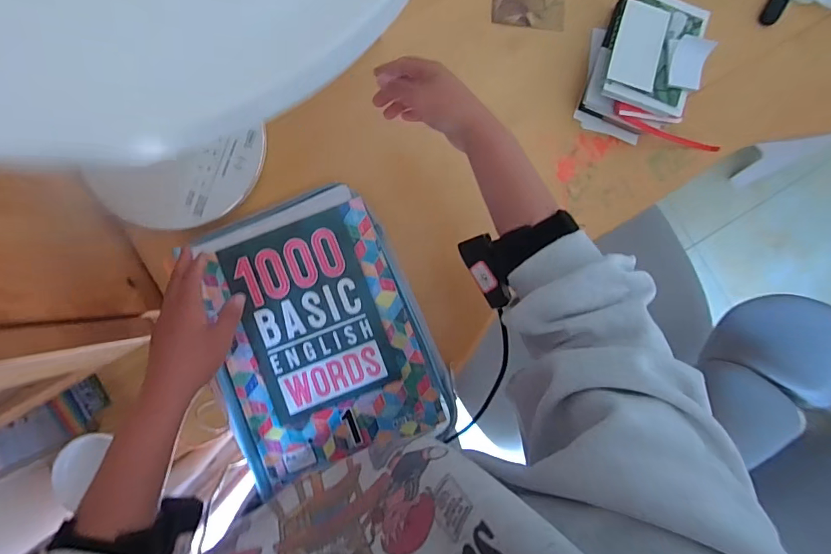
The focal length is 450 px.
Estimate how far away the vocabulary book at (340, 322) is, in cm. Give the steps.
Opposite edges: (271, 210), (358, 451)
Real size ≈ 29.9 cm
Apparent size = √((358 − 271)² + (451 − 210)²) = 256 px
Depth = focal length × real size / apparent size = 450 × 29.9 / 256 = 52.6 cm
